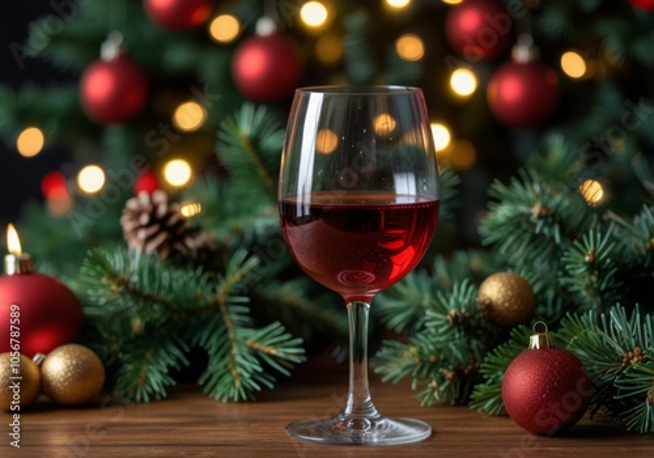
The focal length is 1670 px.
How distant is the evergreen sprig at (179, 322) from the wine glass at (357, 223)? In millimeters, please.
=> Approx. 211 millimeters.
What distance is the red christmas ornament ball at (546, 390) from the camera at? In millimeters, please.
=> Approx. 954 millimeters.
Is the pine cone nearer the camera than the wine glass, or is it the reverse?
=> The wine glass.
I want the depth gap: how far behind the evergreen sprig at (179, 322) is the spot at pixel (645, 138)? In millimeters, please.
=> Approx. 374 millimeters.
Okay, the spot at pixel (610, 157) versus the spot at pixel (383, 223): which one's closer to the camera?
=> The spot at pixel (383, 223).
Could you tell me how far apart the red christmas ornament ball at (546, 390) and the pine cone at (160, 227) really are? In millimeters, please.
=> Approx. 328 millimeters.
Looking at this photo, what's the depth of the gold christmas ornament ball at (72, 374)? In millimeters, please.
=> Approx. 1036 millimeters.
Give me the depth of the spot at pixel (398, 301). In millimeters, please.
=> Approx. 1156 millimeters.
